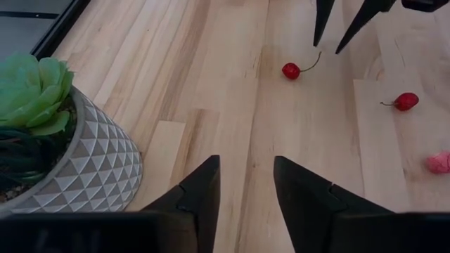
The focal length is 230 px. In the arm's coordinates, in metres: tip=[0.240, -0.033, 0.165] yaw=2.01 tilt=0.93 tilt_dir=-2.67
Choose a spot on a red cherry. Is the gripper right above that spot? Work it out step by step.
Red cherry: at (291, 70)
Spot straight below the gripper: (243, 229)
Offset right in the picture: about 0.078 m
Offset up in the picture: about 0.210 m
Picture right, in the arm's axes = (cos(yaw), sin(yaw)) = (cos(2.01), sin(2.01)) = (-0.425, 0.905)
Picture up, in the arm's axes = (-sin(yaw), cos(yaw)) = (-0.905, -0.425)
Move = offset right * picture right + offset up * picture up = 0.078 * (-0.425, 0.905) + 0.210 * (-0.905, -0.425) = (-0.223, -0.019) m
Target = tip + move = (0.240, -0.033) + (-0.223, -0.019) = (0.017, -0.052) m
Distance to move = sqrt((-0.223)^2 + (-0.019)^2) = 0.224 m
Lined up (within 0.02 m)? 0.224 >= 0.02, so no
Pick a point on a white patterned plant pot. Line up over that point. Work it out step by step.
White patterned plant pot: at (91, 183)
Spot straight below the gripper: (243, 229)
Offset right in the picture: about -0.138 m
Offset up in the picture: about 0.027 m
Picture right, in the arm's axes = (cos(yaw), sin(yaw)) = (cos(2.01), sin(2.01)) = (-0.425, 0.905)
Picture up, in the arm's axes = (-sin(yaw), cos(yaw)) = (-0.905, -0.425)
Move = offset right * picture right + offset up * picture up = -0.138 * (-0.425, 0.905) + 0.027 * (-0.905, -0.425) = (0.034, -0.136) m
Target = tip + move = (0.240, -0.033) + (0.034, -0.136) = (0.274, -0.169) m
Distance to move = sqrt(0.034^2 + (-0.136)^2) = 0.140 m
Lined up before the move (within 0.02 m)? 0.140 >= 0.02, so no
